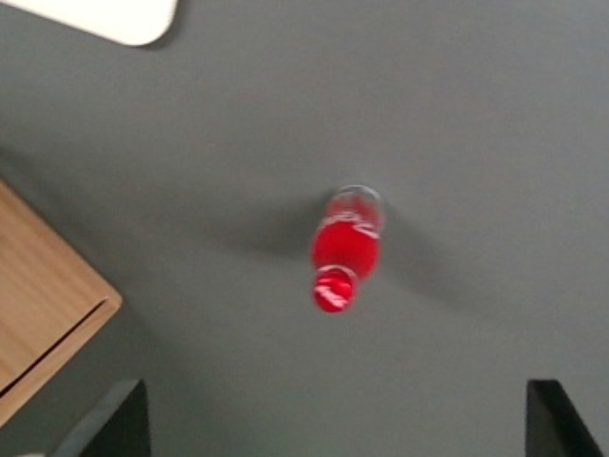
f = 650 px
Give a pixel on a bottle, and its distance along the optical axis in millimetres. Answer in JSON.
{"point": [344, 247], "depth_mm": 485}

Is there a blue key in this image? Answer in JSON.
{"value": false}

